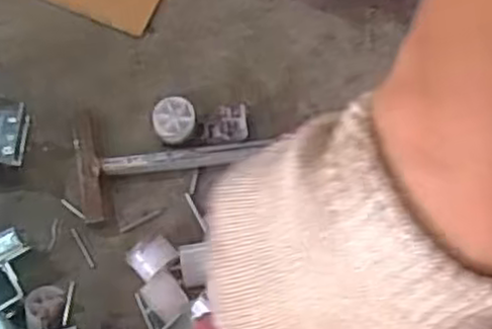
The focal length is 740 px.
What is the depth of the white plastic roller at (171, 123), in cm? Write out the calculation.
Edge pixels: (173, 95), (173, 146)
True size ≈ 4.2 cm
Size in the image = 146 - 95 = 51 px
Depth = focal length · true size / size in the image = 740 · 4.2 / 51 = 60.9 cm
